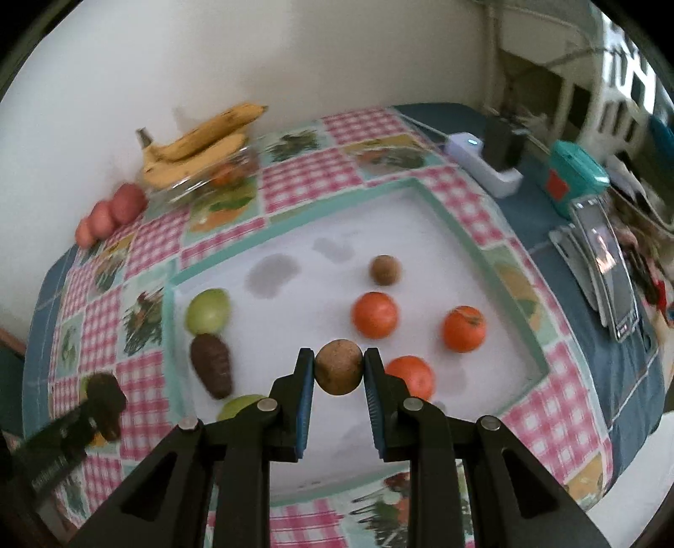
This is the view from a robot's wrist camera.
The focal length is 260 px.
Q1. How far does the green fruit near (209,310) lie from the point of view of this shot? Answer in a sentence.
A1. The distance between the lens and the green fruit near (209,310) is 20.9 cm.

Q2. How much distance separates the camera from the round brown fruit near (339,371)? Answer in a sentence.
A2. In this image, the depth of the round brown fruit near (339,371) is roughly 11.1 cm.

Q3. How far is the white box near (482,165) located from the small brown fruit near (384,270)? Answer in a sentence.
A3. distance from the white box to the small brown fruit near (384,270) is roughly 21.0 cm

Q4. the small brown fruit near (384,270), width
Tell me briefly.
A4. The small brown fruit near (384,270) is roughly 2.7 cm across.

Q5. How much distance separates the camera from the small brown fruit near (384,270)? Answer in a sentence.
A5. The distance between the lens and the small brown fruit near (384,270) is 21.1 cm.

